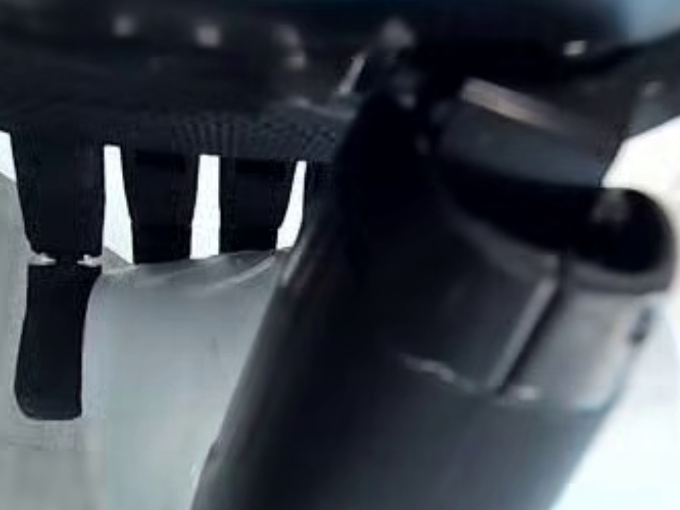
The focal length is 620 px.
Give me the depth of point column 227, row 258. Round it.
0.11 m
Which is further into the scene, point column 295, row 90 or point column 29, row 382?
point column 29, row 382
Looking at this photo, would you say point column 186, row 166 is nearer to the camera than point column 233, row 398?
no
